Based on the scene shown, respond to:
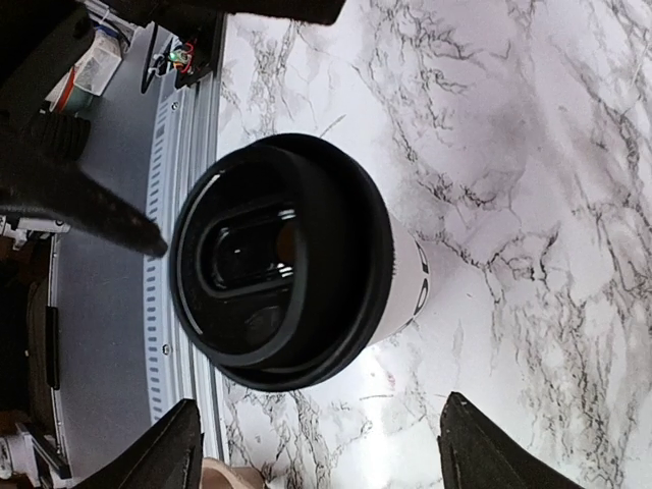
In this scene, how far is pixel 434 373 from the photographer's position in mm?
181

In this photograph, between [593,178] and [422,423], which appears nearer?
[593,178]

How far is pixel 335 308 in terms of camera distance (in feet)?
0.30

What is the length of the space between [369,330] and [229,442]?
228mm

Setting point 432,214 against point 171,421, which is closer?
point 171,421

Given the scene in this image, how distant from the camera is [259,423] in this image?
239 millimetres

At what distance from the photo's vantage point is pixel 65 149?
1.805 feet

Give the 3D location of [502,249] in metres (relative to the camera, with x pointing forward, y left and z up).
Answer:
(0.173, -0.100, -0.004)

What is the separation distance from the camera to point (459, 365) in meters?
0.17

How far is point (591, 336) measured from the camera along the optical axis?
0.454 feet

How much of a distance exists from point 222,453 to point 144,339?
0.509 ft

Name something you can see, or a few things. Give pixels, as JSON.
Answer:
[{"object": "cup", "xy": [291, 260]}]

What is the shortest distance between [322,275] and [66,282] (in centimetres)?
62.0

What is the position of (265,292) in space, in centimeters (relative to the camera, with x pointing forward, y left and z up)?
(9.9, 1.5, -1.4)

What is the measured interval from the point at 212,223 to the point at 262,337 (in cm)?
4.2

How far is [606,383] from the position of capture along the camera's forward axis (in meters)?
0.13

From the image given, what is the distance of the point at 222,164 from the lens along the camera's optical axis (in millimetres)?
116

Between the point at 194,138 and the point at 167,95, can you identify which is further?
the point at 167,95
